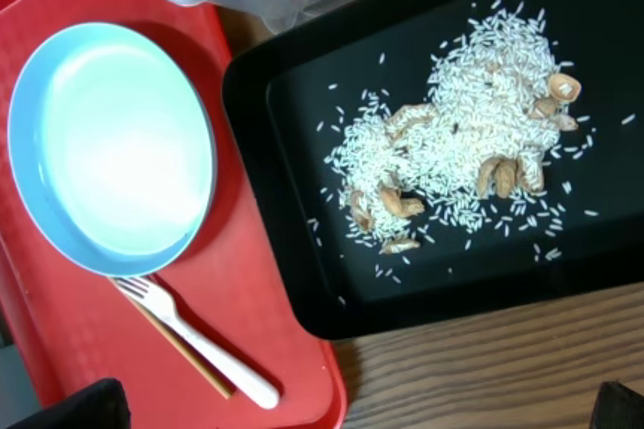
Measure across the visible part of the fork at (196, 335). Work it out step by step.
Actual size ≈ 15.8 cm
Endpoints: (126, 277), (278, 402)
Size in pixels = √((278 − 126)² + (402 − 277)²) = 197 px
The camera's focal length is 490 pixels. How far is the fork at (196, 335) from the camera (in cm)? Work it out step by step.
Distance = focal length × actual size ÷ size in pixels = 490 × 15.8 ÷ 197 = 39.3 cm
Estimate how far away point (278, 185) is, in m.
0.323
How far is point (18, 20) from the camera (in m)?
0.376
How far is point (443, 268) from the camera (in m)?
0.315
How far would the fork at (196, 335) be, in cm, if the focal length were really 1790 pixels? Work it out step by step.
Distance = focal length × actual size ÷ size in pixels = 1790 × 15.8 ÷ 197 = 143.6 cm
